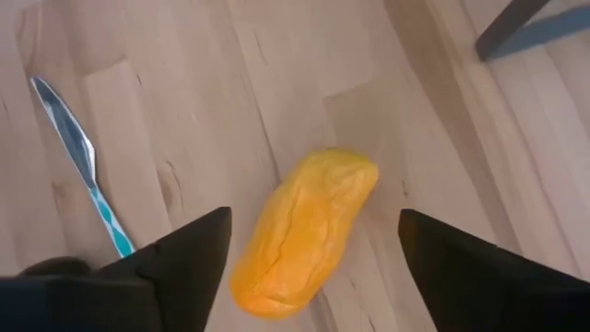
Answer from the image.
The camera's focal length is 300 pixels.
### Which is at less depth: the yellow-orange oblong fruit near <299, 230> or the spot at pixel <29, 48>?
Looks like the yellow-orange oblong fruit near <299, 230>.

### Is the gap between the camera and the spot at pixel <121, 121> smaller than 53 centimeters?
yes

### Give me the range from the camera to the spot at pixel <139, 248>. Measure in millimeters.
About 230 millimeters from the camera.

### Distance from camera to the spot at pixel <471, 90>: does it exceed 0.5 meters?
no

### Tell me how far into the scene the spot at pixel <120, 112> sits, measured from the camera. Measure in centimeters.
It's 24.1 centimeters away.

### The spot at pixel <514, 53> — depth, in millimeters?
I'd say 206 millimeters.

